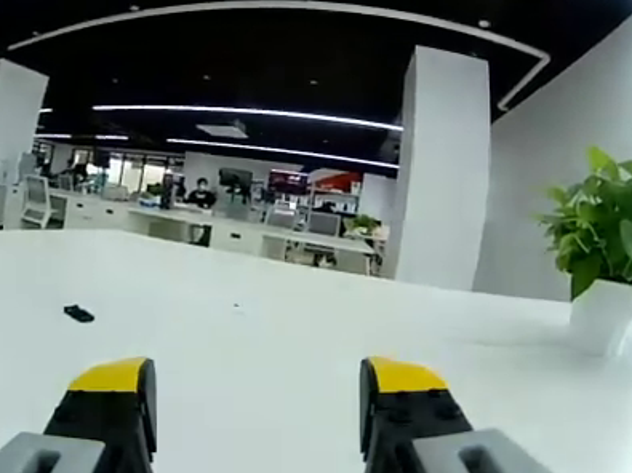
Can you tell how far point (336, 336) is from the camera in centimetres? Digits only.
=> 45.8
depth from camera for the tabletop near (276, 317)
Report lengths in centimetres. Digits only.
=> 50.1
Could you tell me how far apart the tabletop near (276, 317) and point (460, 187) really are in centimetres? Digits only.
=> 241.2
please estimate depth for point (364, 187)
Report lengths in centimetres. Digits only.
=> 448.4
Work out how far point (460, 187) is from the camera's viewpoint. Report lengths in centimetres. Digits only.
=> 251.9
